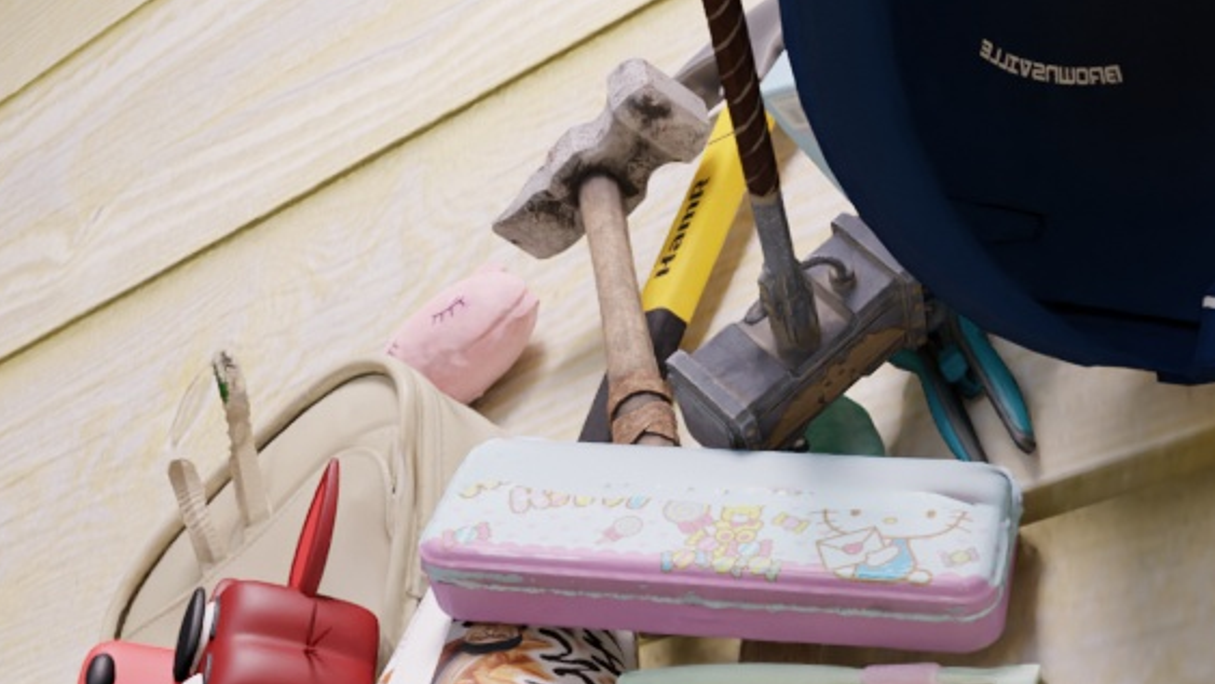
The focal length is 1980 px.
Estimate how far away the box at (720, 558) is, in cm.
71.0
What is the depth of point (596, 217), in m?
0.834
